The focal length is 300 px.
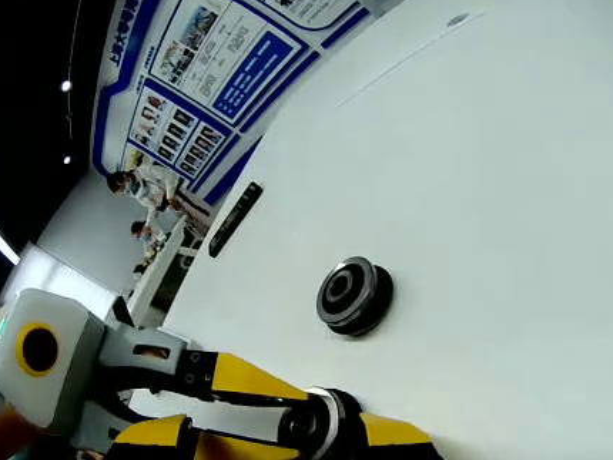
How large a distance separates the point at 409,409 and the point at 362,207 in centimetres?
16.0

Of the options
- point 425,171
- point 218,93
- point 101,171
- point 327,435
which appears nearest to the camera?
point 327,435

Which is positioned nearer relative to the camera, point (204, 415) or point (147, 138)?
point (204, 415)

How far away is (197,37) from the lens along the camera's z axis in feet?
6.405

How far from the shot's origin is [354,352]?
0.499 feet

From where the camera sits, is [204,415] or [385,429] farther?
[204,415]

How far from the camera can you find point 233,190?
80.0 cm

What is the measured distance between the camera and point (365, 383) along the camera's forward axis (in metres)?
0.132

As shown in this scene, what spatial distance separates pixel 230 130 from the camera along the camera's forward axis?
269.6cm

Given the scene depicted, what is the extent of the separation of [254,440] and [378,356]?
72mm

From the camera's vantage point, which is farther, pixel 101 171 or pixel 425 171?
pixel 101 171

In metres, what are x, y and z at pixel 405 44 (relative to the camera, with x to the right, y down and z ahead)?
(0.168, -0.308, 0.411)

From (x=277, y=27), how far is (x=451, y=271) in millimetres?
2279

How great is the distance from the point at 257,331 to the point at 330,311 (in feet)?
0.372

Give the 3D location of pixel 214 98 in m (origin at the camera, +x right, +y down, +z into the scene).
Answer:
(-0.773, -1.196, 2.436)

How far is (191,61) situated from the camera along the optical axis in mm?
2143

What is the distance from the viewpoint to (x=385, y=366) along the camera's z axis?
0.130 metres

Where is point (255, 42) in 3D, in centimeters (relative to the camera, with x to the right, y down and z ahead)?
(-32.8, -144.4, 195.3)

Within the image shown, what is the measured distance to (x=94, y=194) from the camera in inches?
141.07

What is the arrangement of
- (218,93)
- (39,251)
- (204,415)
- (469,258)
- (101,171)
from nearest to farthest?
(469,258)
(204,415)
(218,93)
(39,251)
(101,171)

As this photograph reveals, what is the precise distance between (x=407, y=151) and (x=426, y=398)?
187 millimetres

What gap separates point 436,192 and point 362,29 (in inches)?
82.90

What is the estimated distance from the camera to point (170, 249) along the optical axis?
1.854 metres
